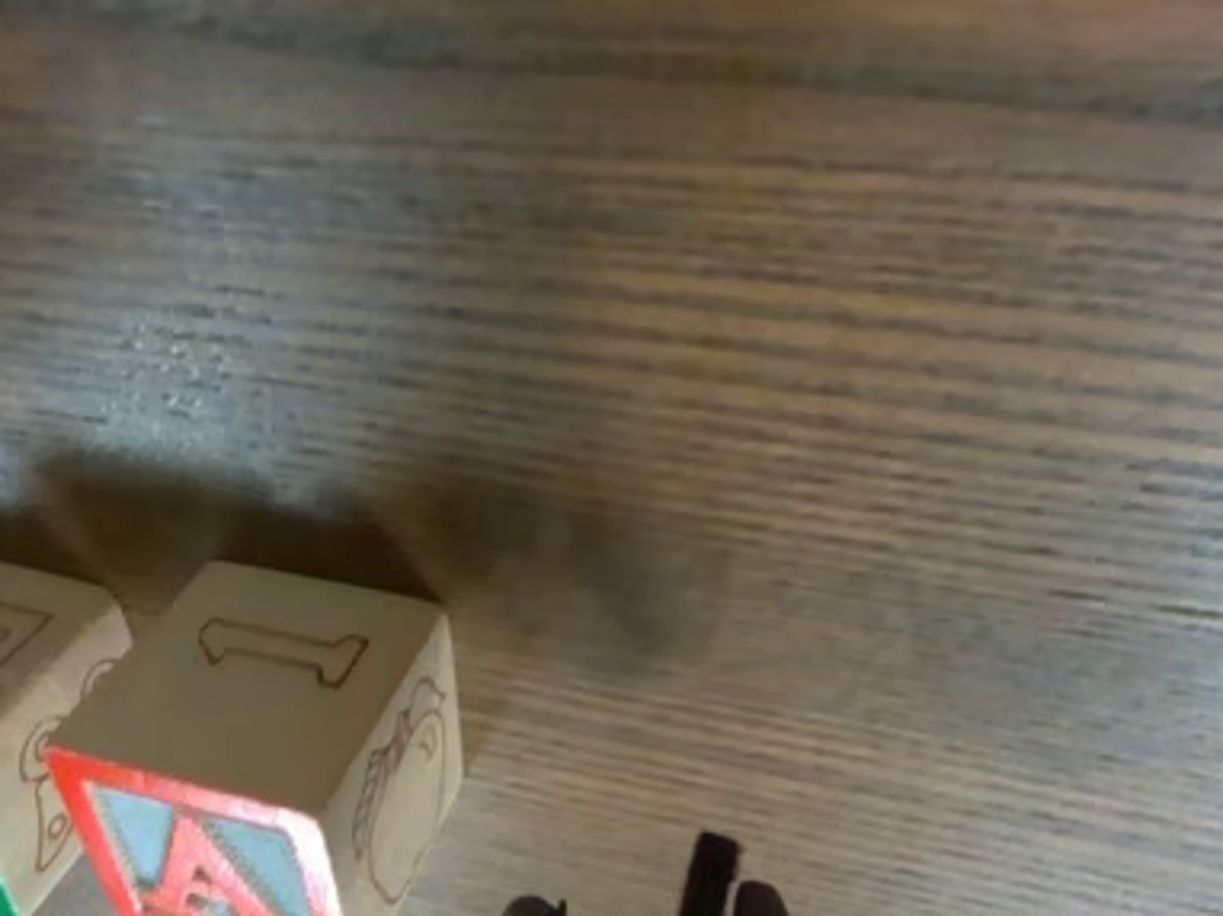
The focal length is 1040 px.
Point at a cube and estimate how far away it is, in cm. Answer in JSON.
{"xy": [257, 751], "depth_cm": 9.8}
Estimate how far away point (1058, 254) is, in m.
0.075
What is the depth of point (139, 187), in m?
0.094
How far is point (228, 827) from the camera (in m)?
0.097
